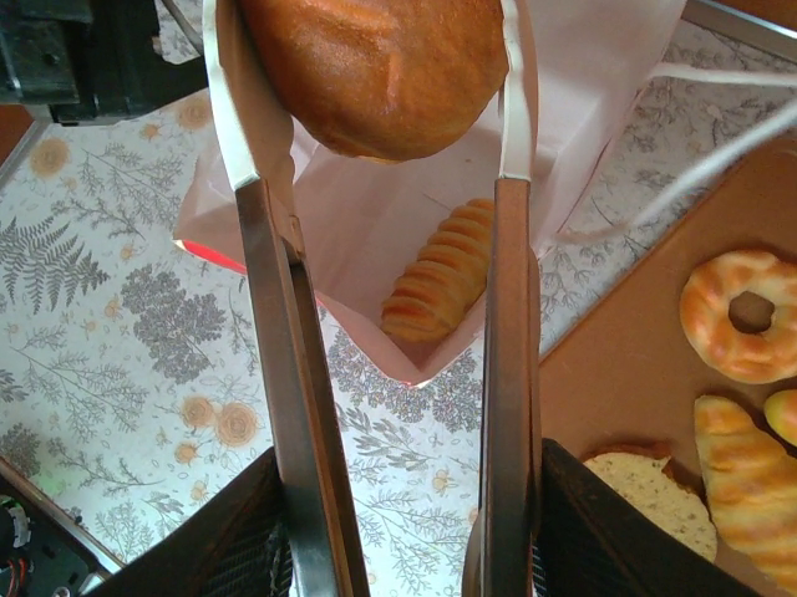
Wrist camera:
If each object's y is its pixel distance from the top edge of the image, which is nearer zero, the bun at [366, 51] or the ridged roll at [436, 276]?
A) the bun
B) the ridged roll
A)
If the ridged roll at [436, 276] and the bun at [366, 51] were towed in a line straight toward the camera, would the ridged roll at [436, 276] be in front?
A) no
B) yes
A)
If the arm drove the camera straight at either of the ridged roll at [436, 276] or the bun at [366, 51] at the same speed, which would leave more time to stop before impact?
A) the ridged roll
B) the bun
A)
